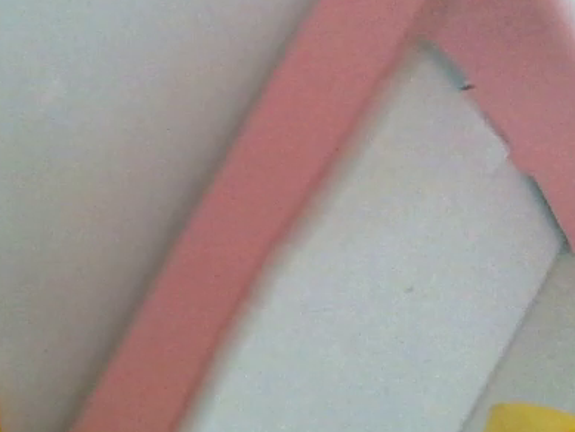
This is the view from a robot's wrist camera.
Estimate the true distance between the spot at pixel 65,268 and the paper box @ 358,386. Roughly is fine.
Looks like 9 centimeters.

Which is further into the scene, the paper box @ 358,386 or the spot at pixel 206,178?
My answer is the paper box @ 358,386.

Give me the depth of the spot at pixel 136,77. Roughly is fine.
Estimated at 9 centimeters.

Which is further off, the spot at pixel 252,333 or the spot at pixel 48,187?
The spot at pixel 252,333 is further away.

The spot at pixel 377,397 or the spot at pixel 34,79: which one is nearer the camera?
The spot at pixel 34,79, I think.

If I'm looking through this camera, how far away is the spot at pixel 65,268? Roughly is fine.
9 centimeters from the camera.

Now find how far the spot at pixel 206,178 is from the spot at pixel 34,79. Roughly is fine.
~3 centimeters

